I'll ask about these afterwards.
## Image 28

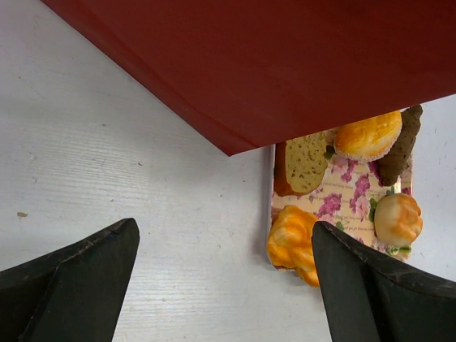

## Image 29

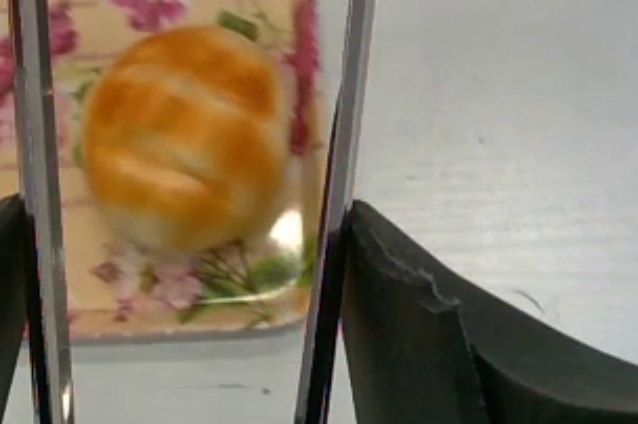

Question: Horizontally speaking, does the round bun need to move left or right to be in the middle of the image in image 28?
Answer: left

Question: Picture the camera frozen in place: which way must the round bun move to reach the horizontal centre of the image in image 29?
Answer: right

